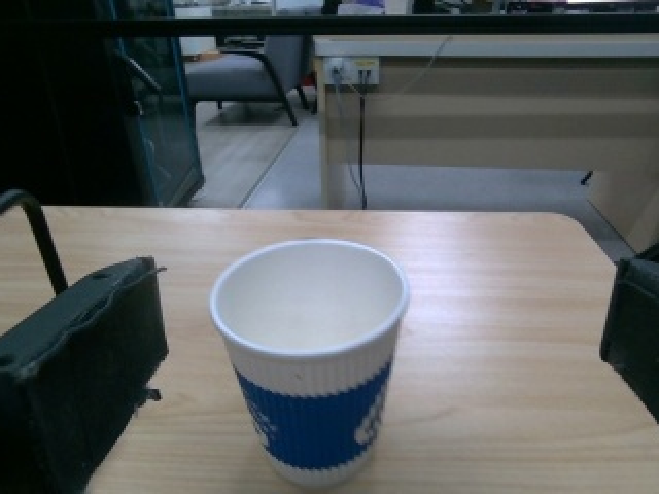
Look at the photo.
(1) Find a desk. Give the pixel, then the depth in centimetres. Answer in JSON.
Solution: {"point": [528, 103], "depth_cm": 136.8}
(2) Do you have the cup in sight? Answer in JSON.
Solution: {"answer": true}
